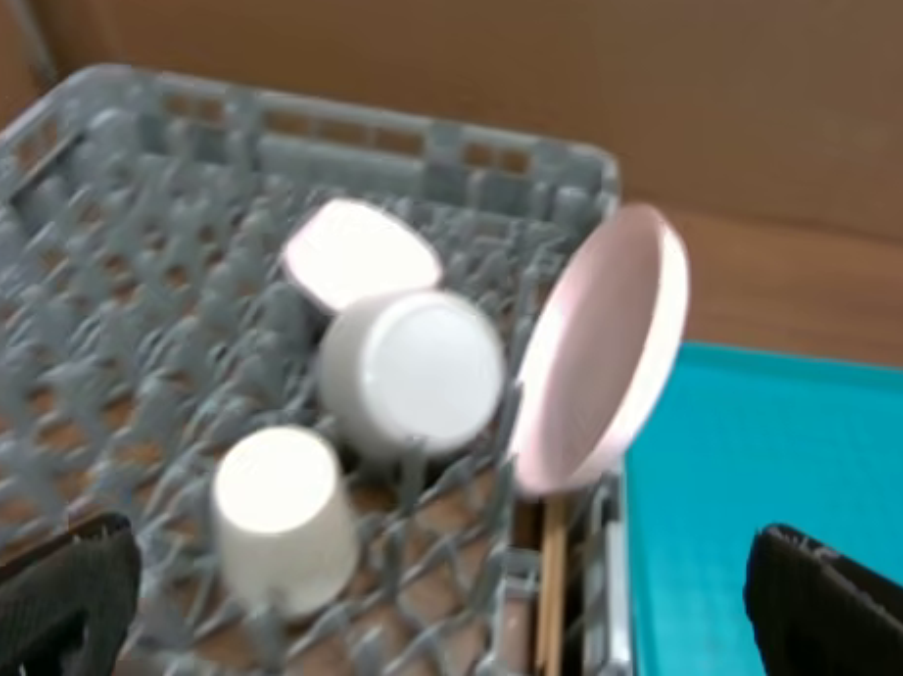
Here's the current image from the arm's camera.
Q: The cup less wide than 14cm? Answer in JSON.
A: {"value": true}
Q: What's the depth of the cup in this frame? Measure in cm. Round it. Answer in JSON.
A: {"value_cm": 29}
